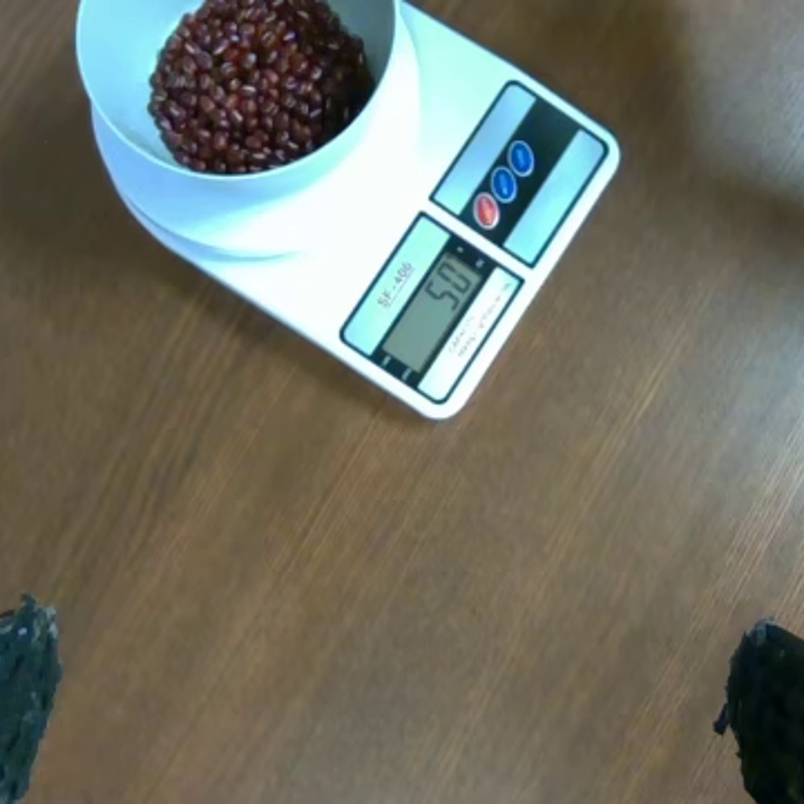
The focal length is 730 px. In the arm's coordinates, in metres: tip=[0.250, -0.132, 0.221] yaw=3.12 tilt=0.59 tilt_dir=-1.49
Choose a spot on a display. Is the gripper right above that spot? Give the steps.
Display: at (441, 300)
Going straight down, the gripper lands at: (436, 544)
Gap right in the image ~ 0.002 m
Gap up in the image ~ 0.106 m
Image right, in the arm's axes = (cos(yaw), sin(yaw)) = (cos(3.12), sin(3.12)) = (-1.000, 0.022)
Image up, in the arm's axes = (-sin(yaw), cos(yaw)) = (-0.022, -1.000)
Move = gap right * image right + gap up * image up = 0.002 * (-1.000, 0.022) + 0.106 * (-0.022, -1.000) = (-0.004, -0.106) m
New position = tip + move = (0.250, -0.132) + (-0.004, -0.106) = (0.246, -0.238) m
Length of the move = sqrt((-0.004)**2 + (-0.106)**2) = 0.106 m
Lined up (within 0.02 m)? 0.106 >= 0.02, so no
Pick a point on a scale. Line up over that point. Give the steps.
Scale: at (441, 219)
Going straight down, the gripper lands at: (436, 544)
Gap right in the image ~ 0.002 m
Gap up in the image ~ 0.142 m
Image right, in the arm's axes = (cos(yaw), sin(yaw)) = (cos(3.12), sin(3.12)) = (-1.000, 0.022)
Image up, in the arm's axes = (-sin(yaw), cos(yaw)) = (-0.022, -1.000)
Move = gap right * image right + gap up * image up = 0.002 * (-1.000, 0.022) + 0.142 * (-0.022, -1.000) = (-0.005, -0.142) m
New position = tip + move = (0.250, -0.132) + (-0.005, -0.142) = (0.245, -0.274) m
Length of the move = sqrt((-0.005)**2 + (-0.142)**2) = 0.142 m
Already lined up (within 0.02 m)? 0.142 >= 0.02, so no
